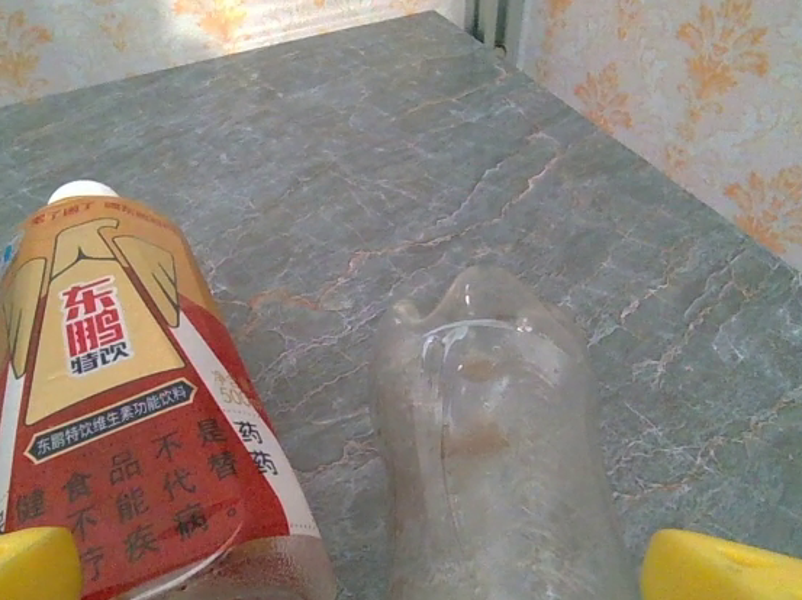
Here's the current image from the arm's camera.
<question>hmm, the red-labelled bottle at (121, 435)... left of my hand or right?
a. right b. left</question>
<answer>b</answer>
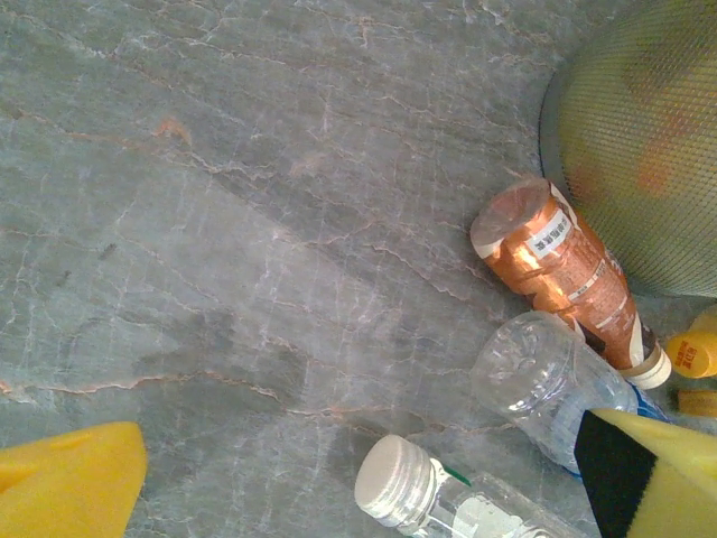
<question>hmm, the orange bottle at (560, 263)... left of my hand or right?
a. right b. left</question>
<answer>a</answer>
